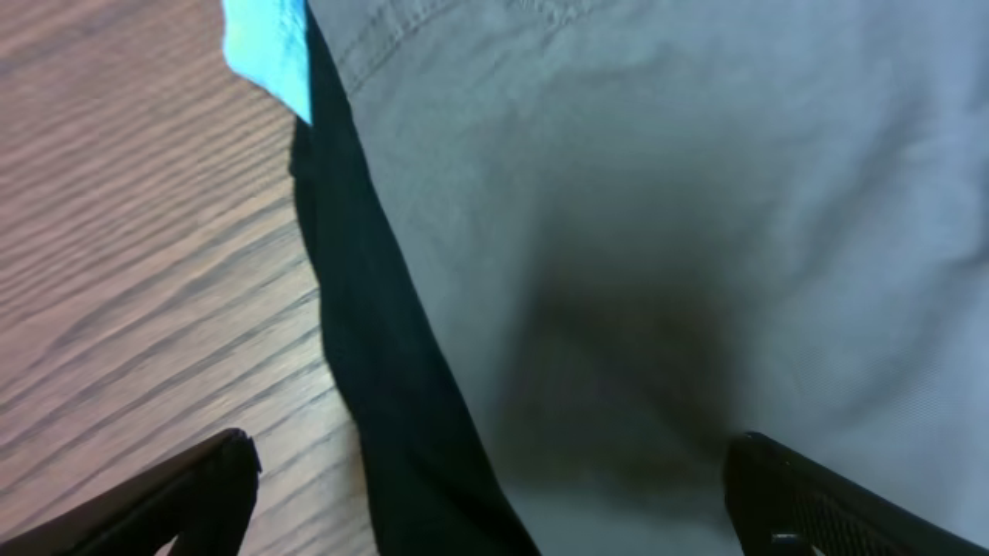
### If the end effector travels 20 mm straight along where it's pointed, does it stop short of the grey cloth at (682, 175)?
Yes

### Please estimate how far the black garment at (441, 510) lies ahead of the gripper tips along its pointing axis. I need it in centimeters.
Roughly 2.3 cm

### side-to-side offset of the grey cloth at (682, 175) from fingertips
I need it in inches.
Right: 1.8 in

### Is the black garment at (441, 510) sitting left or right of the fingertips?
Left

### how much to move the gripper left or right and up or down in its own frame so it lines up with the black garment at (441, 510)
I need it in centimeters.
Left: 1.3 cm / down: 4.1 cm

